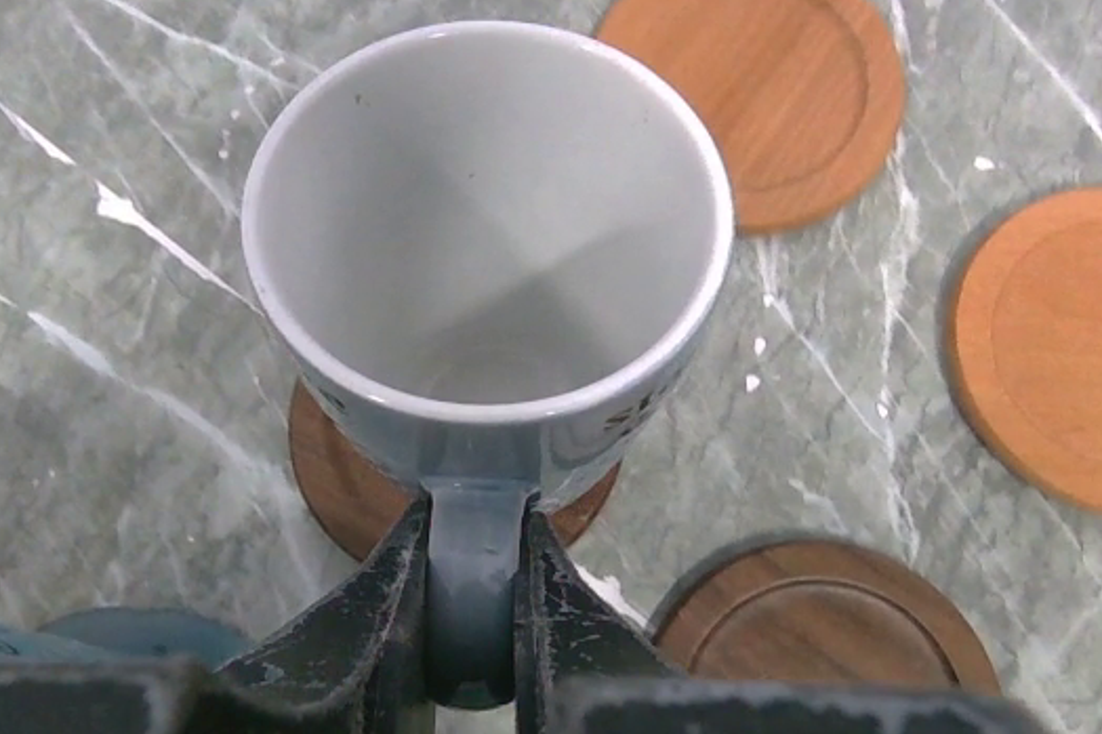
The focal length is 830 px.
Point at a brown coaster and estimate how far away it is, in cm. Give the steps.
Location: (1075, 299)
Edges: (1071, 192), (1071, 499)
Apparent span = 499 - 192 = 307 px
Actual span ≈ 8.4 cm
Distance = focal length · actual span / apparent span = 830 · 8.4 / 307 = 22.7 cm
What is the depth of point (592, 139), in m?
0.13
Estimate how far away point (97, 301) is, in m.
0.24
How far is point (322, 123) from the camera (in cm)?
12.3
